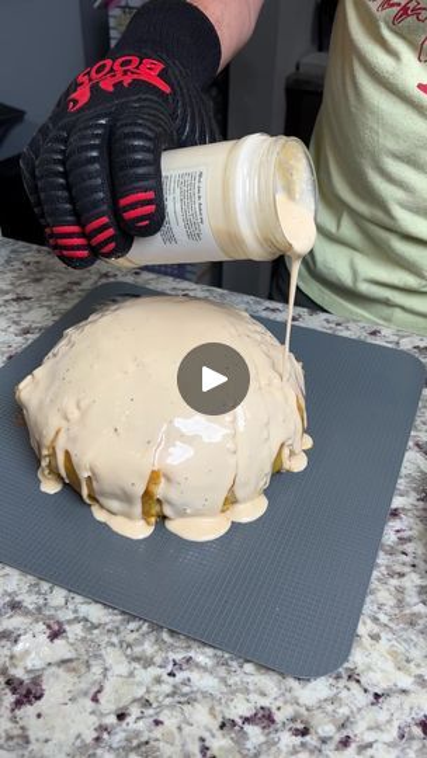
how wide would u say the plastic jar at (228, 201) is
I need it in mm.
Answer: 96
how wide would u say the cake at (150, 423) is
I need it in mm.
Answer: 235
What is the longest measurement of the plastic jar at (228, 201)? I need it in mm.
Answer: 167
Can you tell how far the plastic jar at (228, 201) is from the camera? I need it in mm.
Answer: 762
